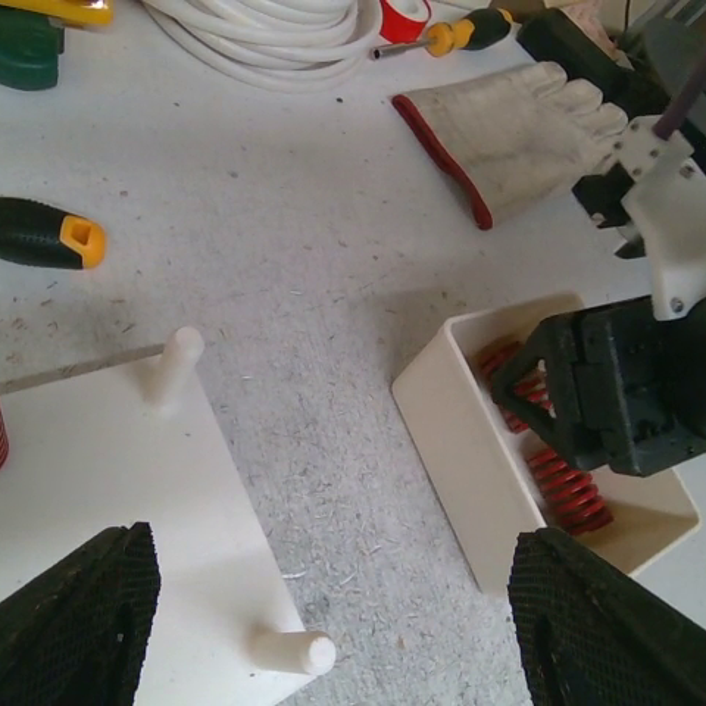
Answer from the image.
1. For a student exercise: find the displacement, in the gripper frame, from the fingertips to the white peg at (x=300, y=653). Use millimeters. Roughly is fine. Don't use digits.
left: fourteen millimetres, down: ninety-nine millimetres, forward: fifty-eight millimetres
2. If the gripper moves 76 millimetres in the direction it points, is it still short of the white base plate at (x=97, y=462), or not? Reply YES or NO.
YES
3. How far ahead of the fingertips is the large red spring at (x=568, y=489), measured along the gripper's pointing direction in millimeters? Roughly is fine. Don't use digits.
one hundred ninety-six millimetres
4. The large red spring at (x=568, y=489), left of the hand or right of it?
right
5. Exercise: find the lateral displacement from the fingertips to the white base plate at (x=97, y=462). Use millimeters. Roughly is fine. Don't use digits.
left: one hundred three millimetres
